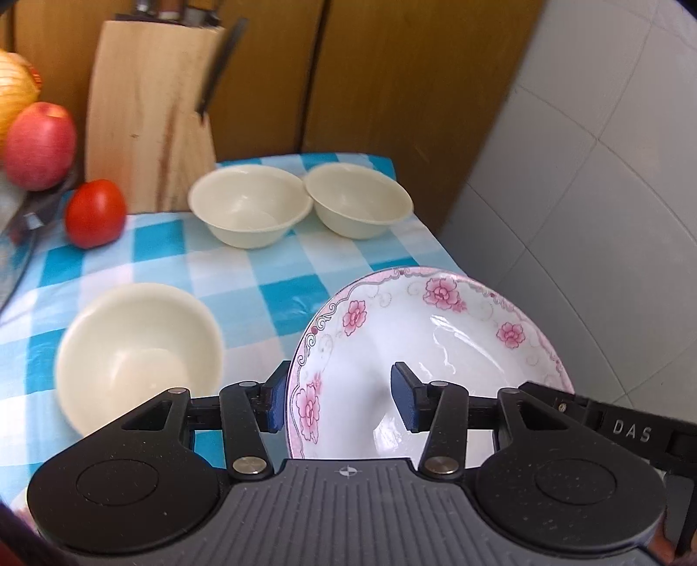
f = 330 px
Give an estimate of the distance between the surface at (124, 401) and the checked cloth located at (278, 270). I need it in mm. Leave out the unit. 174
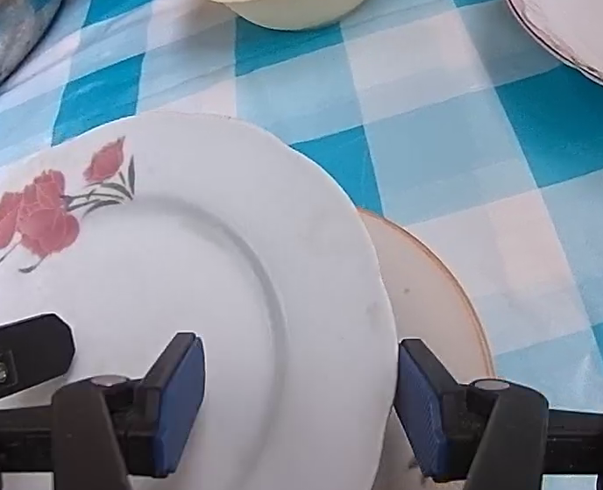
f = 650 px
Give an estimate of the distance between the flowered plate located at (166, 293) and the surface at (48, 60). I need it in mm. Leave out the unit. 286
